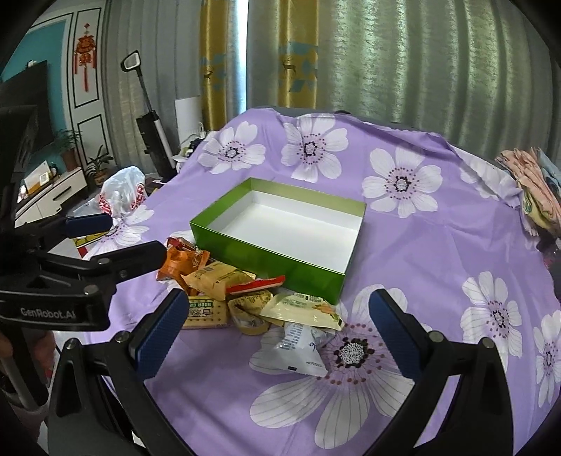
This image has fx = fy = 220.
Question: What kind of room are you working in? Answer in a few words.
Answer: A bedroom

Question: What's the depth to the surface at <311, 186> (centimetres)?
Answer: 62.4

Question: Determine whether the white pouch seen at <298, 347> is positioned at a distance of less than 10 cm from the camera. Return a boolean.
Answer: false

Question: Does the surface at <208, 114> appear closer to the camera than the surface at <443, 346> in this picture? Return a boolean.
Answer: false

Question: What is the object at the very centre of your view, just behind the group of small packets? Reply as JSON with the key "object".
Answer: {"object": "open green box with a white interior"}

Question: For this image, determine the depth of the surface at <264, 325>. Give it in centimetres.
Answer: 25.9

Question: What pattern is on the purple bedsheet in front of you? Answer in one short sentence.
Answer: It has a pattern of large white flowers.

